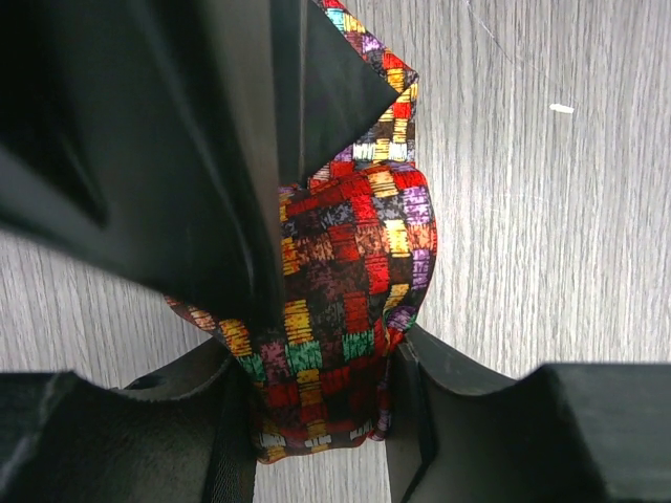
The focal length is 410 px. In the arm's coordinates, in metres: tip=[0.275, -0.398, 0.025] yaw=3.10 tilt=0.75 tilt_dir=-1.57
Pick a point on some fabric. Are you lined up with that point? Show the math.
Fabric: at (360, 243)
Spot straight below the gripper: (327, 304)
Offset right in the picture ~ 0.010 m
Offset up in the picture ~ 0.027 m
Picture right, in the arm's axes = (cos(yaw), sin(yaw)) = (cos(3.10), sin(3.10)) = (-0.999, 0.042)
Picture up, in the arm's axes = (-sin(yaw), cos(yaw)) = (-0.042, -0.999)
Move = offset right * picture right + offset up * picture up = 0.010 * (-0.999, 0.042) + 0.027 * (-0.042, -0.999) = (-0.011, -0.027) m
Target = tip + move = (0.275, -0.398) + (-0.011, -0.027) = (0.264, -0.425) m
Length of the move = sqrt((-0.011)**2 + (-0.027)**2) = 0.029 m
Lined up (within 0.02 m)? 0.029 >= 0.02, so no
